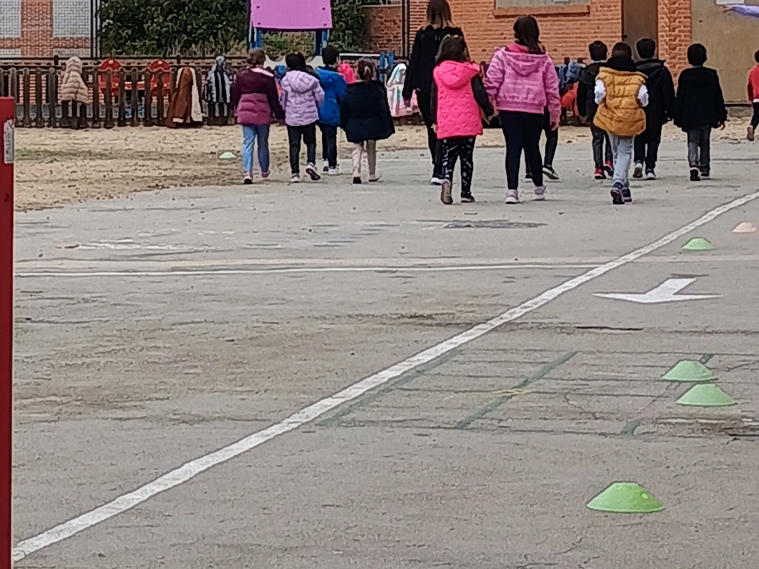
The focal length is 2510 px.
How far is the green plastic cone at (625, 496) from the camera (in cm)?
799.6
